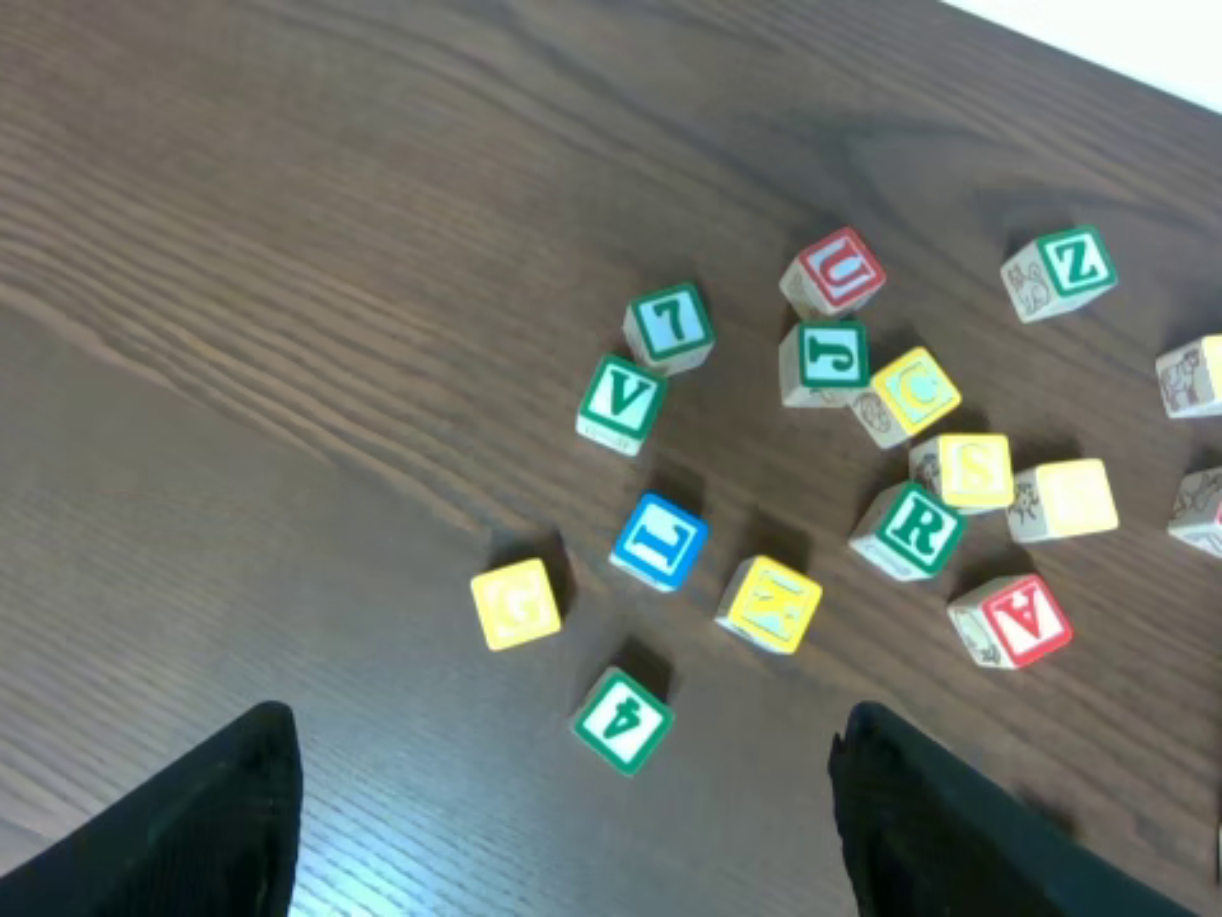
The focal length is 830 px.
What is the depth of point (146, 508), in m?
0.366
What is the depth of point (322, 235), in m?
0.394
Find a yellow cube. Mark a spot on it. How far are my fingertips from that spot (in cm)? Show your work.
Where the fingertips would meet: at (552, 752), depth ≈ 9.5 cm
Yellow cube: at (518, 612), depth ≈ 33.1 cm
Forward = object depth - fingertip depth = 33.1 - 9.5 = 23.6 cm
Right of the fingertips ≈ -1.6 cm
Down from the fingertips ≈ 2.8 cm
Straight-line distance = √(forward² + right² + down²) = √(23.6² + (-1.6)² + 2.8²) = 23.8 cm
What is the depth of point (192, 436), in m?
0.373
